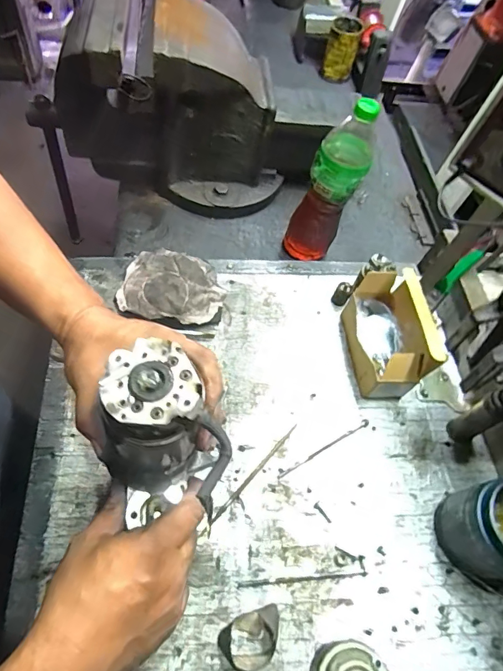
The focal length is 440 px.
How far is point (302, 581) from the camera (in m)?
0.468
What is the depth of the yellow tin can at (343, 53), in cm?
98.0
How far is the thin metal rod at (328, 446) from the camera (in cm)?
54.9
